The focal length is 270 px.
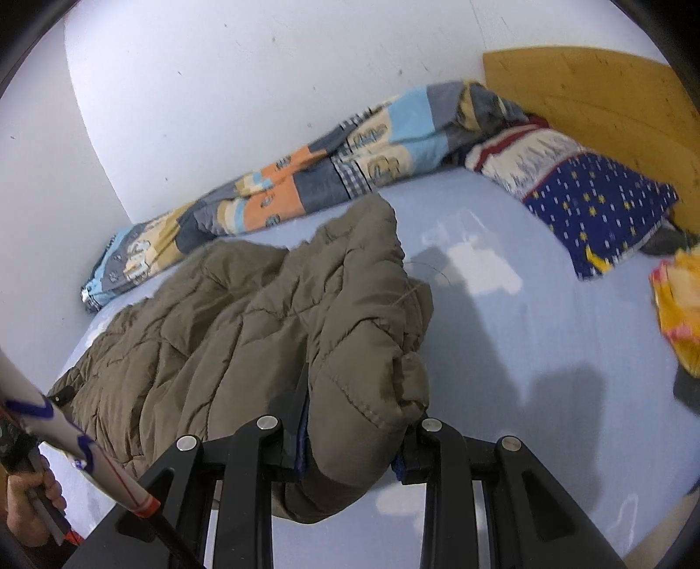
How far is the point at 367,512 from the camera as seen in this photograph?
17.7cm

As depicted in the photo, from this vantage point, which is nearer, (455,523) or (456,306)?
(455,523)

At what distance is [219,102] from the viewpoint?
2.670 feet

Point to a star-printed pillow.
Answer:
[599,205]

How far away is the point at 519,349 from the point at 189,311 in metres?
0.318

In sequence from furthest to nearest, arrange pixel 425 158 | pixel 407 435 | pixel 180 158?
1. pixel 180 158
2. pixel 425 158
3. pixel 407 435

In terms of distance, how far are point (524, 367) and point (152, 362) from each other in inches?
13.13

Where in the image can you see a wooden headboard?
[586, 92]

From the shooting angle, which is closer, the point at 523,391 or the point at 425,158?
the point at 523,391

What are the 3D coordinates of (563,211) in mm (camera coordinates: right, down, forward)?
(399, -169, 352)

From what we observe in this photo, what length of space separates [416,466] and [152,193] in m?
1.525

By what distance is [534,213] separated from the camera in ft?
1.362

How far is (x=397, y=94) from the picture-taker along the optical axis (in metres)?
0.858

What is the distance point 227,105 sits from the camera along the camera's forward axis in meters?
0.832

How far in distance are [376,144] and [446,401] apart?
2.118 feet

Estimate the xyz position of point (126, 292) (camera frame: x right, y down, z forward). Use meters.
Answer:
(-0.844, -0.041, 0.785)

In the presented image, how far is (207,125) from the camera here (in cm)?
87.6

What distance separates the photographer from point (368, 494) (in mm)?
190

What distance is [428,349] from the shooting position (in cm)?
28.7
